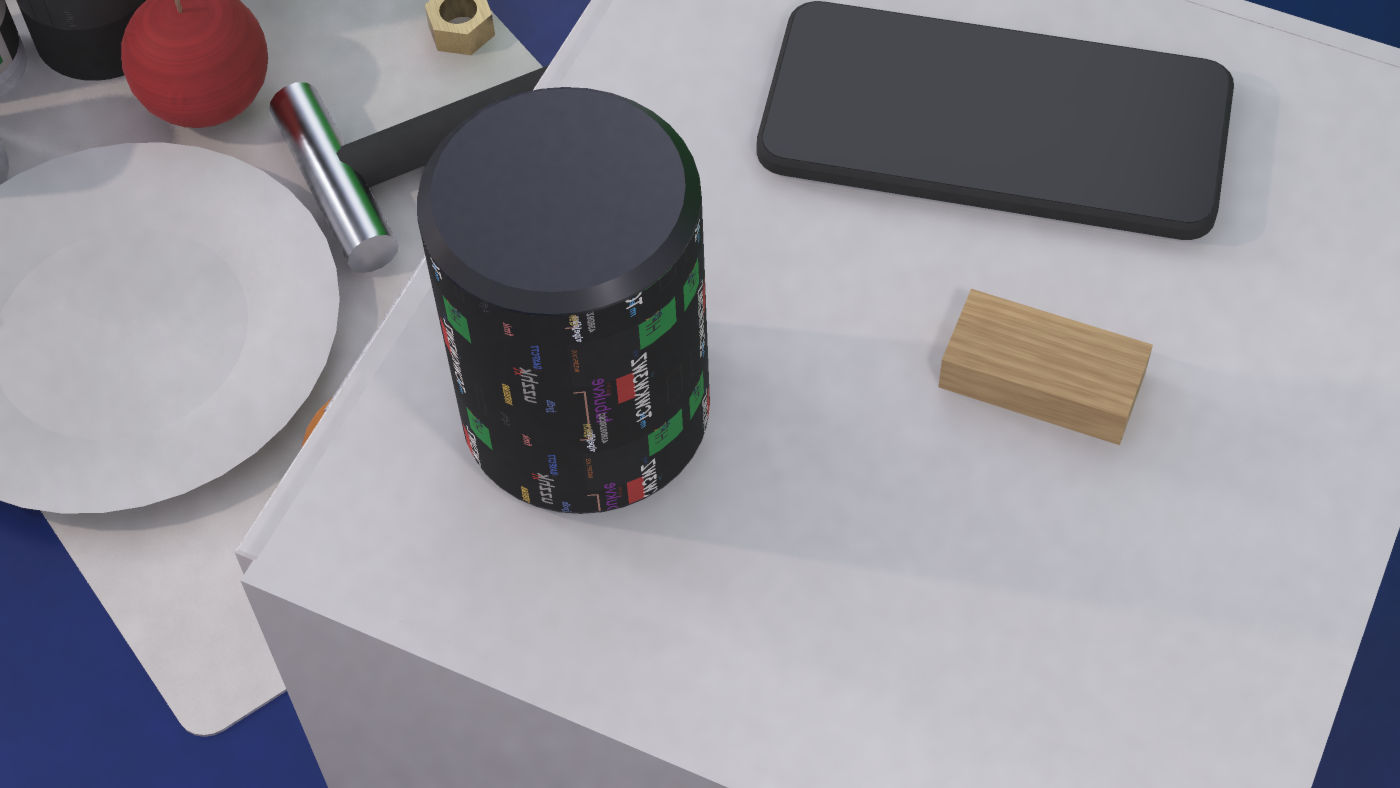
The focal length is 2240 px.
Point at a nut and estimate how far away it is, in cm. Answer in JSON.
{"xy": [461, 33], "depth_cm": 118.0}
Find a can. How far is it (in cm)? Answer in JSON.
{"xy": [571, 295], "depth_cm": 56.2}
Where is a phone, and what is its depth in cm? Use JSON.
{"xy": [999, 119], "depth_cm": 71.8}
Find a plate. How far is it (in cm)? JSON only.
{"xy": [151, 323], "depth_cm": 110.2}
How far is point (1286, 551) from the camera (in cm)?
64.1
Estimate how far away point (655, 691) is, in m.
0.622
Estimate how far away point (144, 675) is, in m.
1.006
